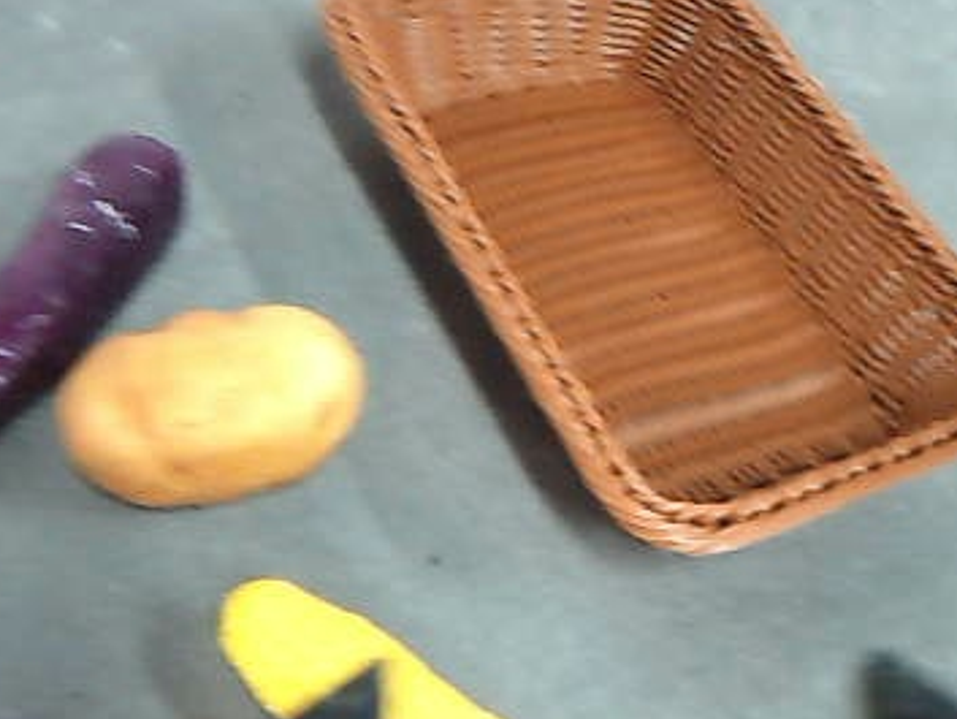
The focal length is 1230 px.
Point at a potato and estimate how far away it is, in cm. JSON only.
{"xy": [207, 405], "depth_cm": 38.1}
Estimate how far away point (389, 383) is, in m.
0.472
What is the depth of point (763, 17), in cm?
56.0
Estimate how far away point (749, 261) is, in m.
0.549
